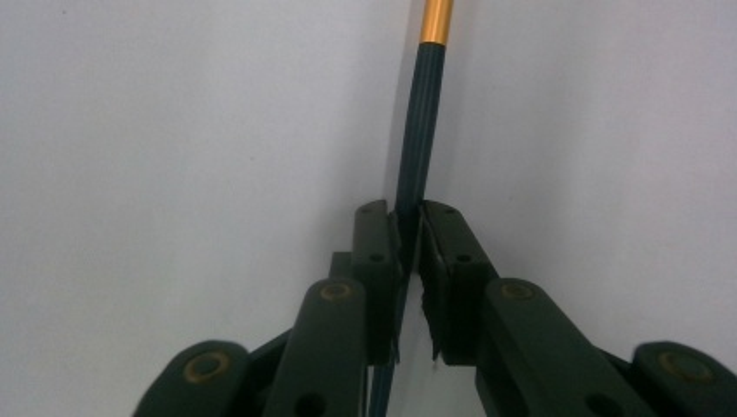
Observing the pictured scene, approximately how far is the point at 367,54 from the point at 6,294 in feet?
0.402

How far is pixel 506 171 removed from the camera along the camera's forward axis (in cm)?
11.2

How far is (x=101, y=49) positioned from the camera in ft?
0.337

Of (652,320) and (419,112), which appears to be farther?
(652,320)

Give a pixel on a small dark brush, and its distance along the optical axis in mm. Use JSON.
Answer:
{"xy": [418, 131], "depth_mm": 94}

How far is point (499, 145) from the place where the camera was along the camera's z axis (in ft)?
0.365

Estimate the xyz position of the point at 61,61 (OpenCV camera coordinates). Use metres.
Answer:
(-0.084, -0.040, 0.102)

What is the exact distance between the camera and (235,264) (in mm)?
109

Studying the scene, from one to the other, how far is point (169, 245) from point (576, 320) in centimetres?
12.4

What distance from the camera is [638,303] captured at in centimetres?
11.8

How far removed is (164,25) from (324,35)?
4.4 centimetres

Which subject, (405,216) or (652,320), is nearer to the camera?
(405,216)

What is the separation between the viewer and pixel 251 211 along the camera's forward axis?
0.355 feet

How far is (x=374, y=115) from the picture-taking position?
0.356 ft

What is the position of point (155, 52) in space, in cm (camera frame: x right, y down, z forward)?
(-5.9, -4.3, 10.4)

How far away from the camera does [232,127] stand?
0.349ft

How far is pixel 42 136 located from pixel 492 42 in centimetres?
12.9
